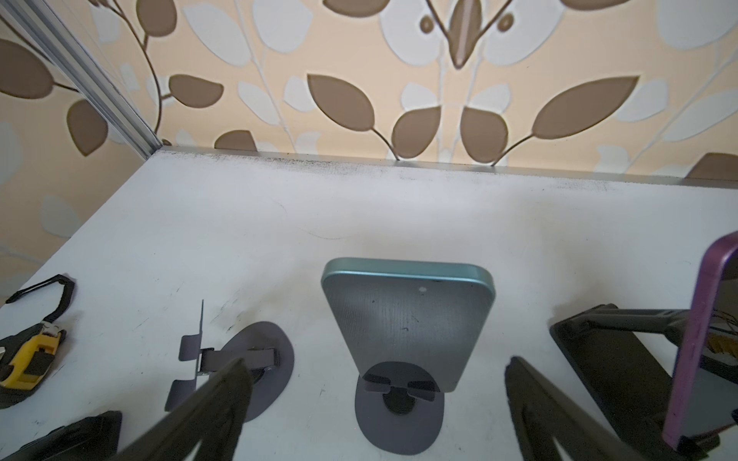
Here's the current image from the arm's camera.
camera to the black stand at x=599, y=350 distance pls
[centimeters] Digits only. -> 24.6
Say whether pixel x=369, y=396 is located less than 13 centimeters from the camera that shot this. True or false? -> False
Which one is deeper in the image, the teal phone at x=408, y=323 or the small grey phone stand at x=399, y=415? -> small grey phone stand
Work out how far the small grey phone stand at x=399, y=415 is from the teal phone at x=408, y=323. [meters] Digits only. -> 0.162
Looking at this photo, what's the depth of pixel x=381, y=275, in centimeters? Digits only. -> 9.9
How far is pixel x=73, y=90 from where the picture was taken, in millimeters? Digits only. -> 431
